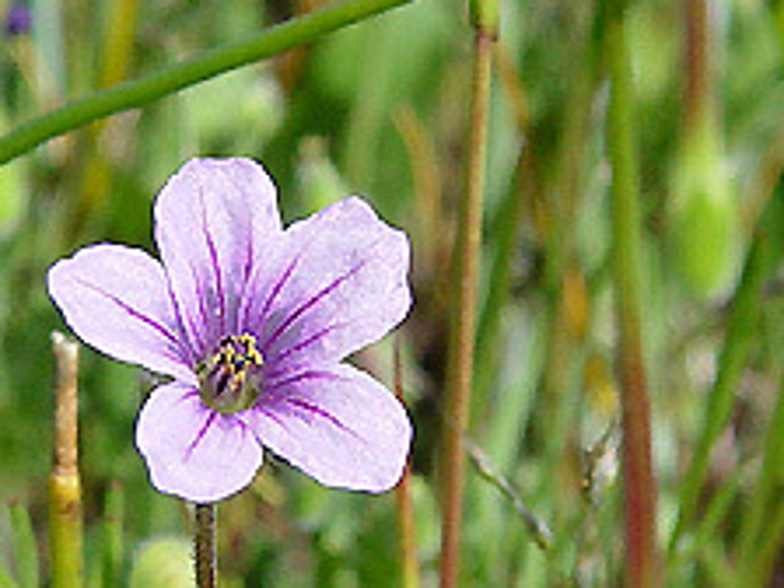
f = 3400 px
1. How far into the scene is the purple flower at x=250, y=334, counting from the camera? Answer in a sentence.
The distance from the camera to the purple flower at x=250, y=334 is 243 millimetres.
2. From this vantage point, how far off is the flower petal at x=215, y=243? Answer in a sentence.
Seen from the camera, the flower petal at x=215, y=243 lies at a depth of 237 millimetres.
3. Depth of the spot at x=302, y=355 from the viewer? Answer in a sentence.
From where the picture was taken, the spot at x=302, y=355 is about 238 millimetres away.
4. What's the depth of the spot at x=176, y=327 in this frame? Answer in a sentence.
The image puts the spot at x=176, y=327 at a depth of 234 millimetres.
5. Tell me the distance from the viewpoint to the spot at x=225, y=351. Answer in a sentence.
Relative to the camera, the spot at x=225, y=351 sits at a depth of 241 millimetres.
